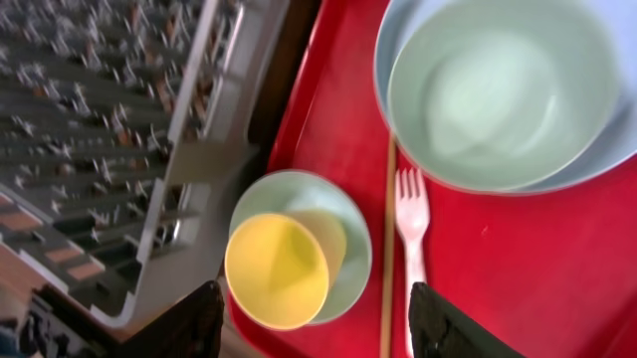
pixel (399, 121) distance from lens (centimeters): 24
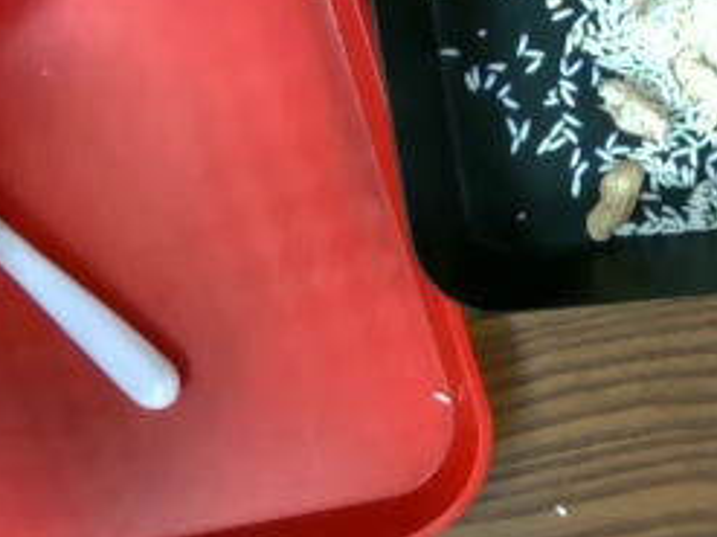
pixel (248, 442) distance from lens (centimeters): 35
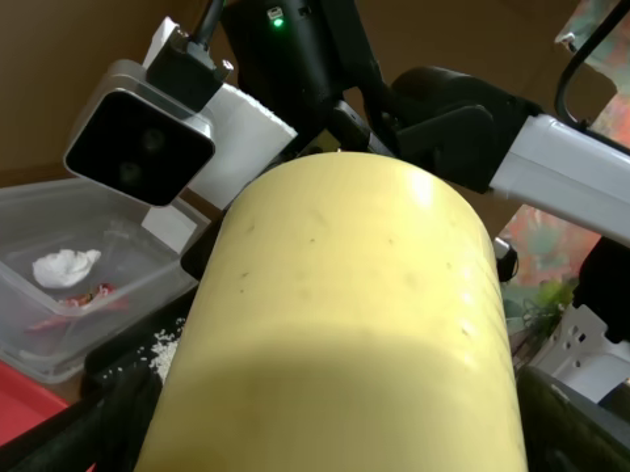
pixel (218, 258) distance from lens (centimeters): 8
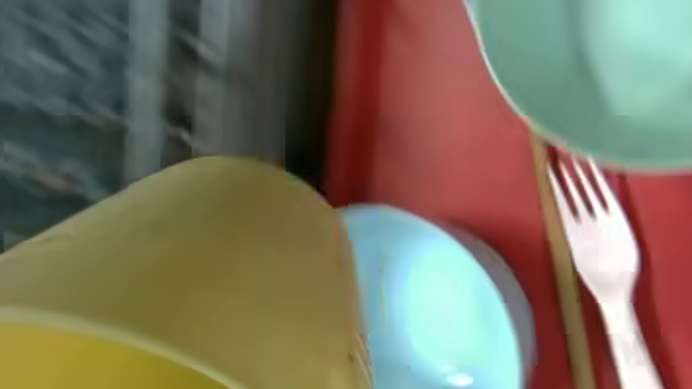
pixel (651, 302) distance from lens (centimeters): 24
